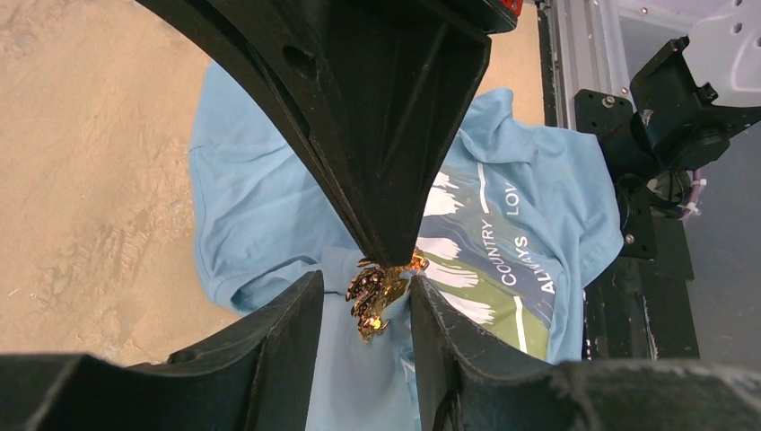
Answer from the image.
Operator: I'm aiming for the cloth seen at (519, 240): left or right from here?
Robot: right
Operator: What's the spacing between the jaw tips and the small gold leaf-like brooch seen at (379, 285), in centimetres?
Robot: 1.3 cm
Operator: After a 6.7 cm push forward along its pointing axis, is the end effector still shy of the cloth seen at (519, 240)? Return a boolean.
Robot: true
